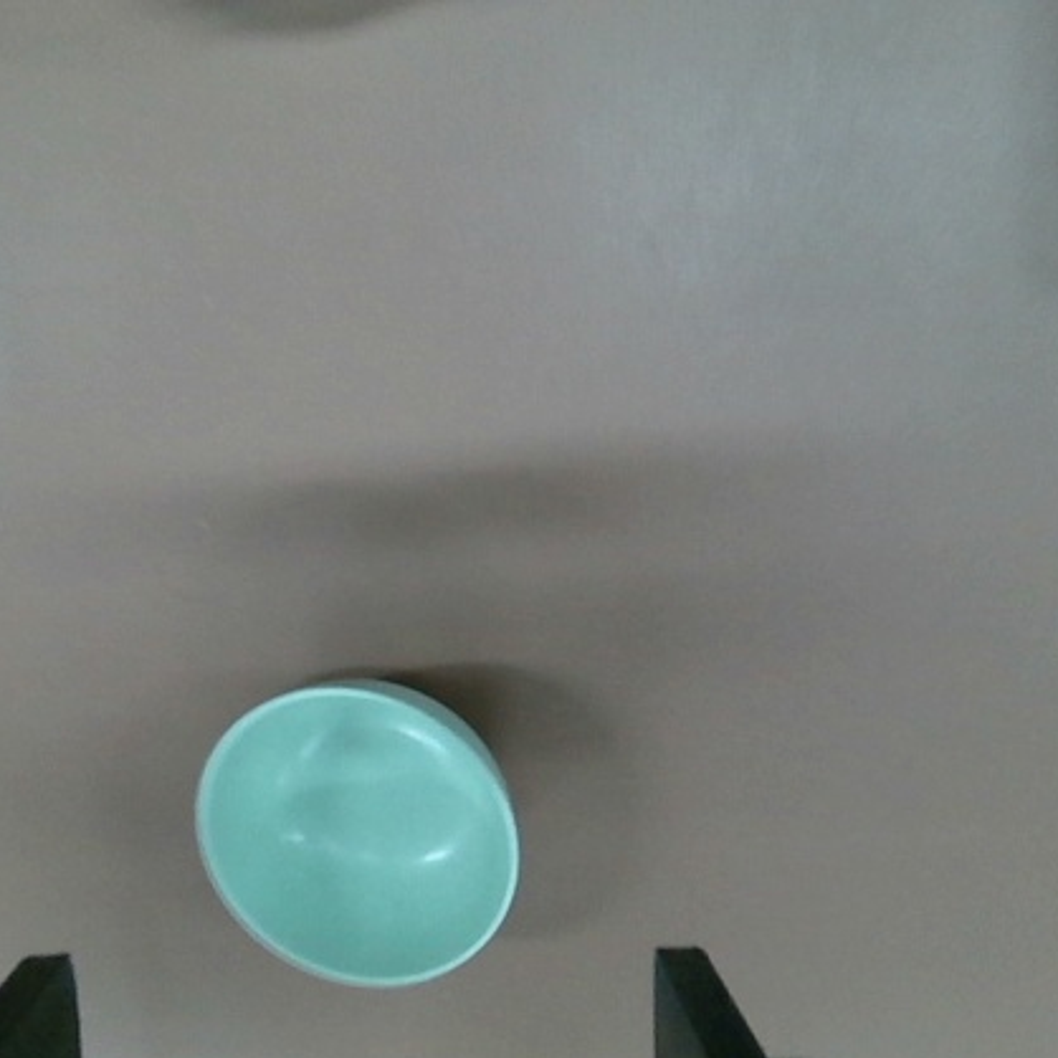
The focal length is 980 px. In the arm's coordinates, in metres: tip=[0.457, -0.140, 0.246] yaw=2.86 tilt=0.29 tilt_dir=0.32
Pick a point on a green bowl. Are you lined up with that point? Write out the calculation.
Green bowl: pixel (355, 821)
Spot straight below the gripper: (548, 589)
Offset right in the picture ~ -0.083 m
Offset up in the picture ~ -0.109 m
Picture right, in the arm's axes = (cos(yaw), sin(yaw)) = (cos(2.86), sin(2.86)) = (-0.961, 0.278)
Picture up, in the arm's axes = (-sin(yaw), cos(yaw)) = (-0.278, -0.961)
Move = offset right * picture right + offset up * picture up = -0.083 * (-0.961, 0.278) + (-0.109) * (-0.278, -0.961) = (0.110, 0.082) m
Goal = tip + move = (0.457, -0.140) + (0.110, 0.082) = (0.567, -0.058) m
Distance to move = sqrt(0.110**2 + 0.082**2) = 0.137 m
Lined up (within 0.02 m)? 0.137 >= 0.02, so no
